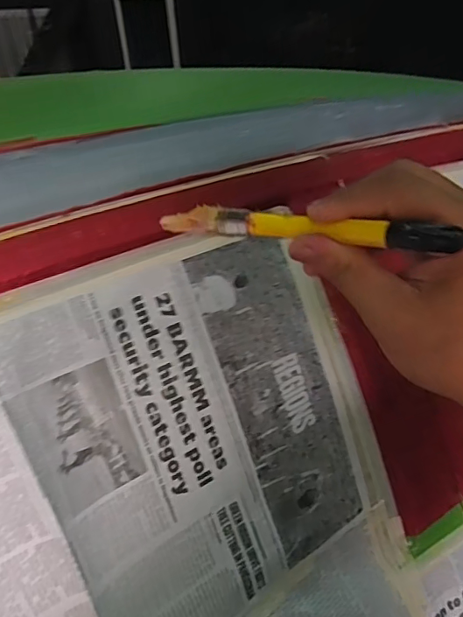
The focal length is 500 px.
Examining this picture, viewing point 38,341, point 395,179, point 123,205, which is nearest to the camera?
point 395,179

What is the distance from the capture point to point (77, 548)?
1.184 ft

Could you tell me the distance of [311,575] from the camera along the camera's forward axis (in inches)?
18.91

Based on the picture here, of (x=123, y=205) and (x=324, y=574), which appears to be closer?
(x=123, y=205)

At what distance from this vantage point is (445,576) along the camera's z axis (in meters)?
0.551

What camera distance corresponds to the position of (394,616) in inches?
19.82

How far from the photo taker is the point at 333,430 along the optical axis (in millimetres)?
483

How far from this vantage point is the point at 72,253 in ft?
1.248

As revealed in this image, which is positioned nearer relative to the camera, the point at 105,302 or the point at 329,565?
the point at 105,302

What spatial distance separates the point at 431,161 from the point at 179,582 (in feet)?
1.609

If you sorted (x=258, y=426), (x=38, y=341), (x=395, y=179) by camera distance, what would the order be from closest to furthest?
1. (x=395, y=179)
2. (x=38, y=341)
3. (x=258, y=426)

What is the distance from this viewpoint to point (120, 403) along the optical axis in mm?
389

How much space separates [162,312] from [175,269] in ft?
0.122

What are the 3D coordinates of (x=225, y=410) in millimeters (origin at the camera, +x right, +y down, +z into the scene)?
(-5, 86, 429)

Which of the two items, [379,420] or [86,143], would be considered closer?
[86,143]

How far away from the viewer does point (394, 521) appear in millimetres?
533

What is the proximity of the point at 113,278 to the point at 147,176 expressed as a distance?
3.45 inches

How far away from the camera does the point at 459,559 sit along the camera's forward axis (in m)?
0.564

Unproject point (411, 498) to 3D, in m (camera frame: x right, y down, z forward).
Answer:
(0.191, 0.201, 0.533)

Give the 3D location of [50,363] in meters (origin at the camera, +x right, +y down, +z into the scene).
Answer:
(-0.129, 0.039, 0.365)

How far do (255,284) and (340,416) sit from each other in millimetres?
157

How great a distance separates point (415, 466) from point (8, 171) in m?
0.472

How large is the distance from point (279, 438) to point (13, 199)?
0.293 m
